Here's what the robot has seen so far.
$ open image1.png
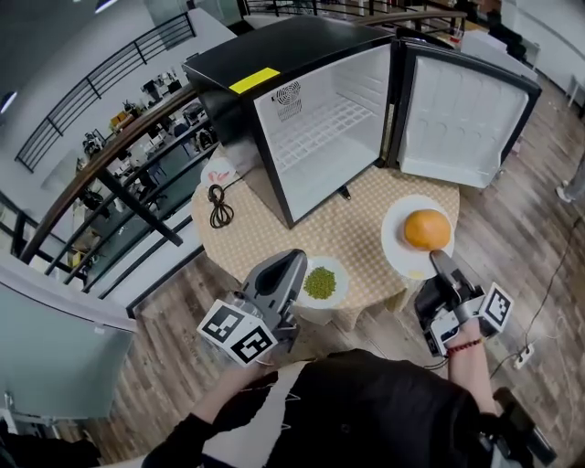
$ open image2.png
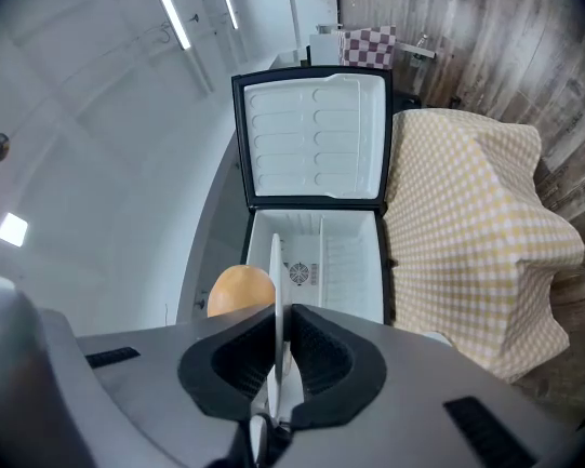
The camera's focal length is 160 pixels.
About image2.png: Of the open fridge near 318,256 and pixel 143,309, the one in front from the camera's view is the open fridge near 318,256.
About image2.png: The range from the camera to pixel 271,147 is 18 inches.
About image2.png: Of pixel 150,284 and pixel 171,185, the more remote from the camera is pixel 171,185.
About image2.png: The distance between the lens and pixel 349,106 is 14 inches.
